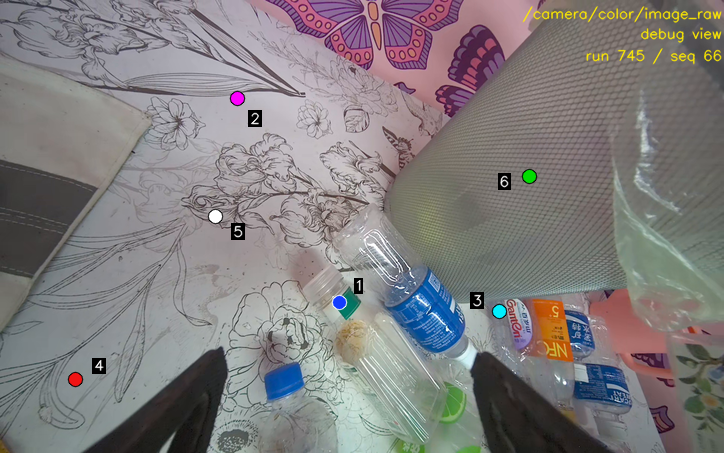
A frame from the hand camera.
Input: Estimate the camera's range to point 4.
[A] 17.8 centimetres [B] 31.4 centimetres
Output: A
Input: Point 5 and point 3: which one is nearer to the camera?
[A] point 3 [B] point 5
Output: B
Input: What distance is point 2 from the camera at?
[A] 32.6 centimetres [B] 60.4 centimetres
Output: A
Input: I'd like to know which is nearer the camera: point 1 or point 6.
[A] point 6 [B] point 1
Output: A
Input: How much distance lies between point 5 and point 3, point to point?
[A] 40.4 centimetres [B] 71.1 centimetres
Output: A
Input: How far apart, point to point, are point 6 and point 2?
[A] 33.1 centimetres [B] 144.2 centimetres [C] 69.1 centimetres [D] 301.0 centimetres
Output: A
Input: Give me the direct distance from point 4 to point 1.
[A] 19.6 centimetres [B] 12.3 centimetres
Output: A
